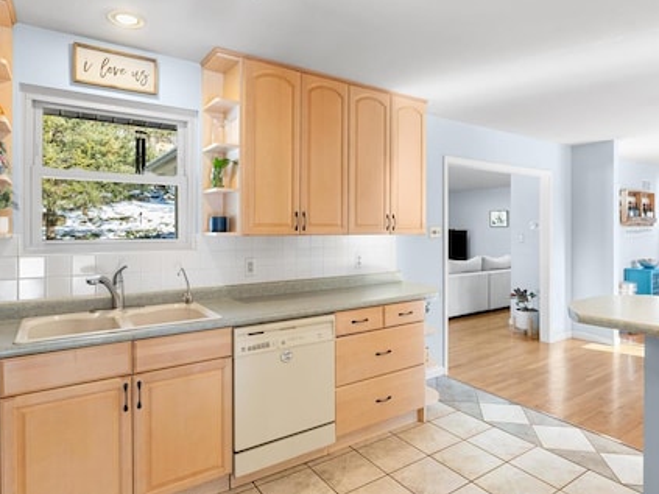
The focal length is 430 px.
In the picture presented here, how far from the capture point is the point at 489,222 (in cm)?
911

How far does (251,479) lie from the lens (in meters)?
2.47

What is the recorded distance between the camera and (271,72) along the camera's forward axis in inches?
105

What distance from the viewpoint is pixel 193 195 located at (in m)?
2.81

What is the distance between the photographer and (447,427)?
2.99m

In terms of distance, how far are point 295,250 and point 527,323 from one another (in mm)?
3495

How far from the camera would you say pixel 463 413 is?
10.5ft

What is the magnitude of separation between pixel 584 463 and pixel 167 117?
3.24 meters

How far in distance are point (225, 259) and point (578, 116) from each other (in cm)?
328

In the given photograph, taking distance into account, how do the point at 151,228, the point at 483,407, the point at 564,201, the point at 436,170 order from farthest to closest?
the point at 564,201, the point at 436,170, the point at 483,407, the point at 151,228

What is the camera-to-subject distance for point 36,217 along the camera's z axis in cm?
245

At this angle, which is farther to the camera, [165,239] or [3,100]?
[165,239]

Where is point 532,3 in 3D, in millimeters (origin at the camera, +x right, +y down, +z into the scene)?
(932, -1117, 1872)

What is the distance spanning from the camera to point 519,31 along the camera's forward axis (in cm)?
215

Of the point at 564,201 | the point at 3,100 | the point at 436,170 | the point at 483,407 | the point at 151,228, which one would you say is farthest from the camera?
the point at 564,201

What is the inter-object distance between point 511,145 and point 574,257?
1.69 metres

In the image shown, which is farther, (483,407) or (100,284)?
(483,407)

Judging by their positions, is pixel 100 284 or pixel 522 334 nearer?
pixel 100 284

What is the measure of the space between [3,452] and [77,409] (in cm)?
27

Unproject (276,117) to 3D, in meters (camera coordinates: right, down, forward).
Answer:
(-0.32, -0.81, 2.70)

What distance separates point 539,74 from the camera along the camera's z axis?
2727mm

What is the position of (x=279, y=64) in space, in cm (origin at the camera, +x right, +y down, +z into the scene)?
(-30, -115, 270)

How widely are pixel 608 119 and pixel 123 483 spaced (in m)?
4.48
